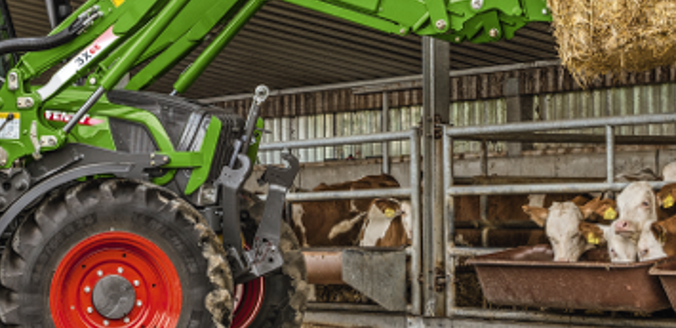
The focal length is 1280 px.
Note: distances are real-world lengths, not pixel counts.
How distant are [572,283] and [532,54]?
475 inches

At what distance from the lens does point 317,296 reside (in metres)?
9.74

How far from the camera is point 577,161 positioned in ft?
49.7

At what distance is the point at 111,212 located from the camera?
6166mm

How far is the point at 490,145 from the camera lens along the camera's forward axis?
1924cm

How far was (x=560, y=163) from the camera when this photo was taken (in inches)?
603

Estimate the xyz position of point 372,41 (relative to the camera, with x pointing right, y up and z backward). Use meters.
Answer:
(0.51, 1.84, -19.23)

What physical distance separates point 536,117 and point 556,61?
1.38 m

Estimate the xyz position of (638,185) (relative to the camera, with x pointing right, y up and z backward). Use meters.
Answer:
(1.75, -0.13, -7.65)

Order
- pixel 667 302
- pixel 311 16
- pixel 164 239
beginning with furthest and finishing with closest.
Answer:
pixel 311 16 → pixel 667 302 → pixel 164 239

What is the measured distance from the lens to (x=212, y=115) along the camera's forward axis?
6757 millimetres

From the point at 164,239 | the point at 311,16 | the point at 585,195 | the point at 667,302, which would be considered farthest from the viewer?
the point at 311,16

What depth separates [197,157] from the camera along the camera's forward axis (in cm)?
656

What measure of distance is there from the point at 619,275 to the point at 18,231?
3325 millimetres

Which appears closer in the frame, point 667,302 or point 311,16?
point 667,302

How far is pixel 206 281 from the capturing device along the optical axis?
19.8ft

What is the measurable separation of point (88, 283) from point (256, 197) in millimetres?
1339

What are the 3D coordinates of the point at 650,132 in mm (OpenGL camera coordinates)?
(4470, 458, -18779)

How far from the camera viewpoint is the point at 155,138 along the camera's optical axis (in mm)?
6657

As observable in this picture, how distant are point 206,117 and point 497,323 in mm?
2394

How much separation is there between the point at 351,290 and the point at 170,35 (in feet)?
11.0

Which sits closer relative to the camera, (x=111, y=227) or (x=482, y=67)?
(x=111, y=227)
